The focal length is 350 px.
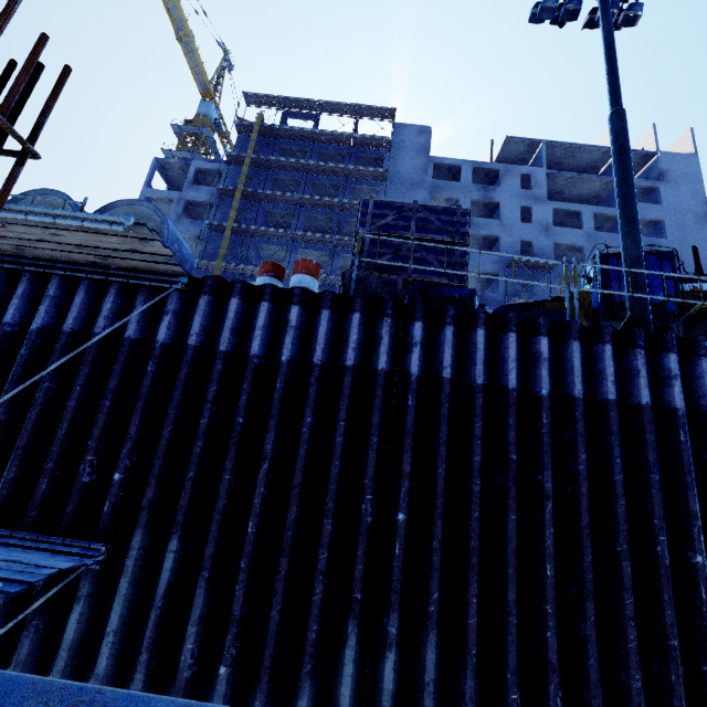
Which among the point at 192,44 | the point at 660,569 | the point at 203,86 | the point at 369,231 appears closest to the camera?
the point at 660,569

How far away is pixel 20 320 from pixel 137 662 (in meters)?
5.29

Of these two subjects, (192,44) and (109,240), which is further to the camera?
(192,44)

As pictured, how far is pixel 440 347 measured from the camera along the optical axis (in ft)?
18.4

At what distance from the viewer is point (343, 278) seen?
6.96 metres

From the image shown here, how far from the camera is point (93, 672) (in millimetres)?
4328

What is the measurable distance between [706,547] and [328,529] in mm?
5225

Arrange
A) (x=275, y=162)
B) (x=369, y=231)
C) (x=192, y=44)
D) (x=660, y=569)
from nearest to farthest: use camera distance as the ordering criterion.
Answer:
(x=660, y=569) < (x=369, y=231) < (x=275, y=162) < (x=192, y=44)

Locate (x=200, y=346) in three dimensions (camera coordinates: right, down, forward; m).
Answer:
(-2.42, -0.11, 5.59)

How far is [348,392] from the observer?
5324 millimetres

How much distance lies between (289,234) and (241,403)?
95.5 ft

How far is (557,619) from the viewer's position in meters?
4.54

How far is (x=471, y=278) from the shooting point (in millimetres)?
35375

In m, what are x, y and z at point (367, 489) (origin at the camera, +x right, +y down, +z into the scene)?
(0.19, 1.90, 4.93)

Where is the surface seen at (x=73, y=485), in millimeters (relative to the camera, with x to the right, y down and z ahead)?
(-3924, 1850, 4953)

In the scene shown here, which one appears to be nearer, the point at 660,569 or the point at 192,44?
the point at 660,569

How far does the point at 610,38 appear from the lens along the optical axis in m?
8.72

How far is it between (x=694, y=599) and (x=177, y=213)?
40.4 meters

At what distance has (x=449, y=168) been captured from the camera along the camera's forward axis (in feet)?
123

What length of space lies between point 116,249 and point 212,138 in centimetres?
5760

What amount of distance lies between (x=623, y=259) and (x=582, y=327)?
8.30ft

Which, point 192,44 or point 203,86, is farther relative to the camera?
point 203,86

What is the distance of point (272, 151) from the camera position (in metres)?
36.3
